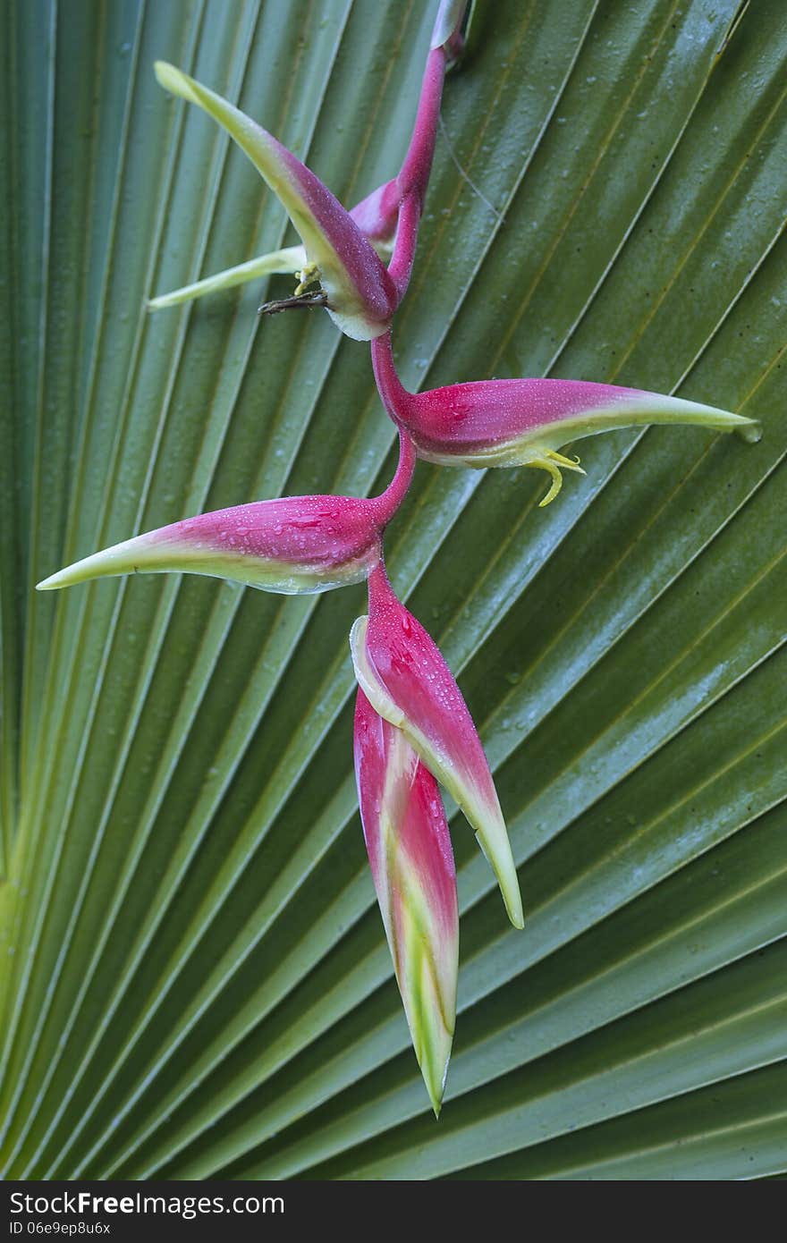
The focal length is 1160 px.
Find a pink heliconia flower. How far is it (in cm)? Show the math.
Location: (410, 883)
Edges: (359, 690), (436, 1111)
Apparent size = √((436 − 359)² + (1111 − 690)²) = 428 px
Actual size ≈ 11.5 cm
Distance = focal length × actual size ÷ apparent size = 1160 × 11.5 ÷ 428 = 31.2 cm
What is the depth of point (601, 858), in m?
0.460
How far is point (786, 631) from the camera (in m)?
0.424
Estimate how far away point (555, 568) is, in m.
0.451
